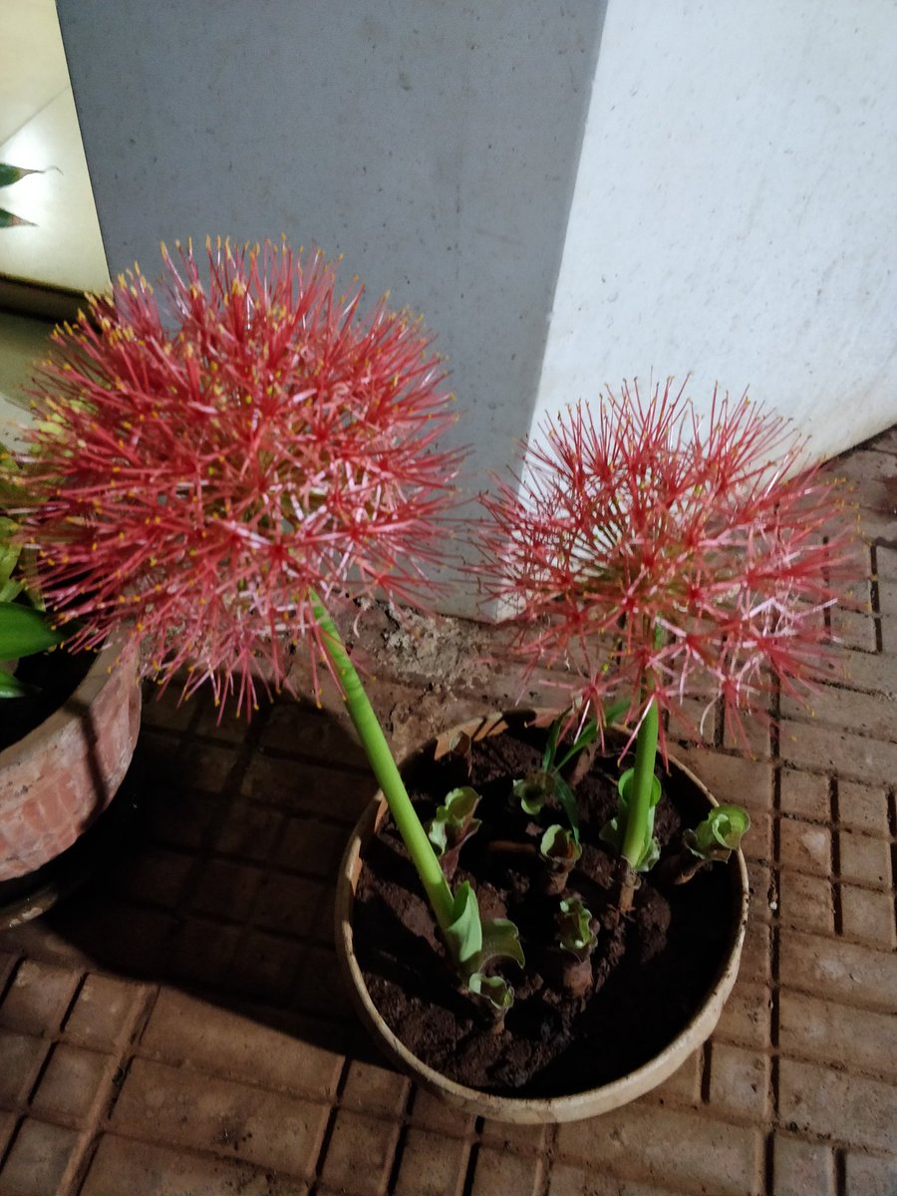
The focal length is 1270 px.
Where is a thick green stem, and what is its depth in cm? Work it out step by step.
Position in the image: (385, 770)
Opposite edges: (313, 593), (449, 923)
Span in pixels = sqrt((449 - 313)**2 + (923 - 593)**2) = 357 px
Physical span ~ 17.9 cm
Distance from the camera = focal length * physical span / span in pixels = 1270 * 17.9 / 357 = 63.7 cm
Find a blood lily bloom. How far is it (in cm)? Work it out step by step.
Position in the image: (249, 486)
Opposite edges: (136, 271), (488, 983)
Span in pixels = sqrt((488 - 136)**2 + (983 - 271)**2) = 794 px
Physical span ~ 35.1 cm
Distance from the camera = focal length * physical span / span in pixels = 1270 * 35.1 / 794 = 56.1 cm
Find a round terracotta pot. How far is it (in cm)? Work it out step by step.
Position in the image: (512, 1102)
Opposite edges: (336, 898), (699, 1046)
Span in pixels = sqrt((699 - 336)**2 + (1046 - 898)**2) = 392 px
Physical span ~ 21.8 cm
Distance from the camera = focal length * physical span / span in pixels = 1270 * 21.8 / 392 = 70.6 cm
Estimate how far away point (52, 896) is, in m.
0.86
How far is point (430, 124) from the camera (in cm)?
76.0
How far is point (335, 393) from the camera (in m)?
0.56
